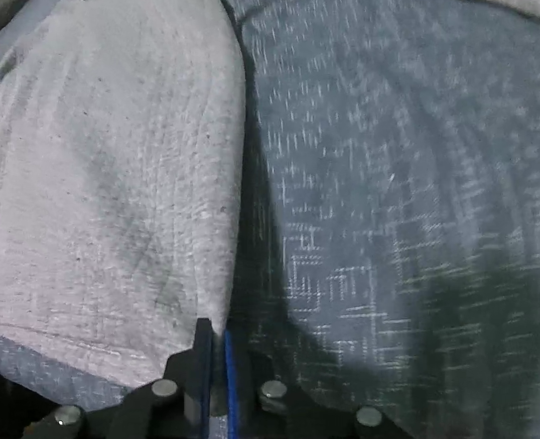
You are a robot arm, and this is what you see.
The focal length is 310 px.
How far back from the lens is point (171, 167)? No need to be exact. 0.17 metres
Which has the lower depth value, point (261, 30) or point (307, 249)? point (307, 249)
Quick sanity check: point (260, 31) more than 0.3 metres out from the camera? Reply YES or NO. NO
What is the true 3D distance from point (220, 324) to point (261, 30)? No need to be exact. 0.19 metres
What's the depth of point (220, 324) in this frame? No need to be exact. 0.12 metres
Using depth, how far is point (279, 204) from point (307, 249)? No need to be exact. 0.03 metres
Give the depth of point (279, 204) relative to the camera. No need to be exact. 0.15 metres
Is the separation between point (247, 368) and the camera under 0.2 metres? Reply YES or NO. YES
